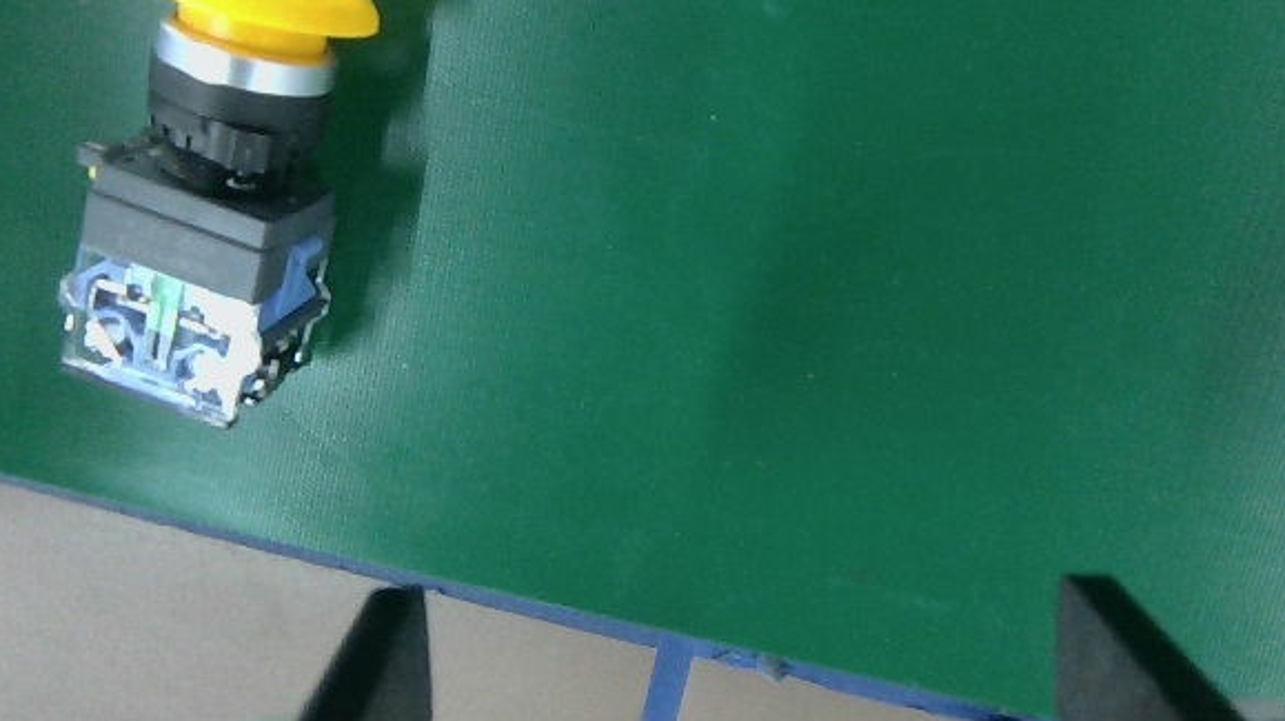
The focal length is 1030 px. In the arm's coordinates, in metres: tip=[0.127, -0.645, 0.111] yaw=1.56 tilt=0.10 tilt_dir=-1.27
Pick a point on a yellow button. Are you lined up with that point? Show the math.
Yellow button: at (267, 7)
Where the gripper would land: (740, 494)
Gap right in the picture ~ -0.077 m
Gap up in the picture ~ 0.093 m
Picture right, in the arm's axes = (cos(yaw), sin(yaw)) = (cos(1.56), sin(1.56)) = (0.011, 1.000)
Picture up, in the arm's axes = (-sin(yaw), cos(yaw)) = (-1.000, 0.011)
Move = gap right * picture right + gap up * picture up = -0.077 * (0.011, 1.000) + 0.093 * (-1.000, 0.011) = (-0.094, -0.076) m
Goal = tip + move = (0.127, -0.645) + (-0.094, -0.076) = (0.033, -0.721) m
Length of the move = sqrt((-0.094)**2 + (-0.076)**2) = 0.121 m
Lined up (within 0.02 m)? 0.121 >= 0.02, so no
